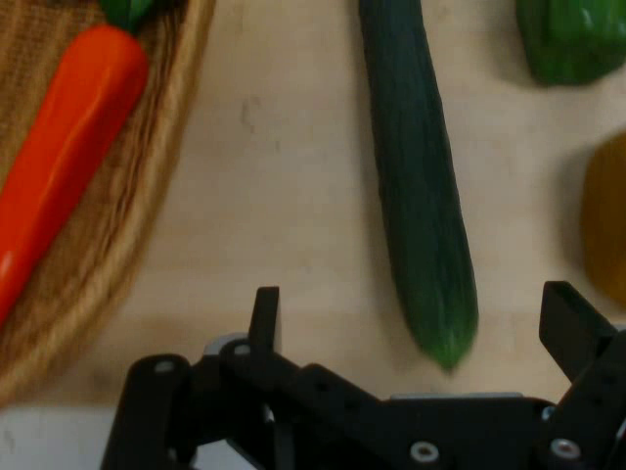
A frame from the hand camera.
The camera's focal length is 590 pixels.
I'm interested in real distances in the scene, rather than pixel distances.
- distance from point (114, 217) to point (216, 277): 2.6 inches.
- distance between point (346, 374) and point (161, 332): 3.9 inches.
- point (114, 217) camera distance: 12.8 inches.
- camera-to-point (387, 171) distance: 12.3 inches.
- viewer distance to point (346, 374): 11.8 inches.
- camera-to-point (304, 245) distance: 12.7 inches.
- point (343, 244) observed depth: 12.7 inches.
